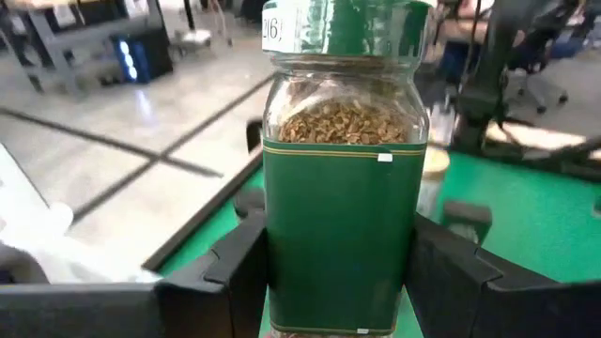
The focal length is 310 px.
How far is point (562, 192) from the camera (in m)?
0.536
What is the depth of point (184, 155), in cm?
216.8
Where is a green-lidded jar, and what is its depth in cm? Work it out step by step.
Pixel: (345, 137)
Opposite edges: (264, 169), (421, 169)
Apparent size = 421 - 264 = 157 px
True size ≈ 4.1 cm
Depth = focal length · true size / apparent size = 310 · 4.1 / 157 = 8.1 cm
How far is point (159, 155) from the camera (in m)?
2.172
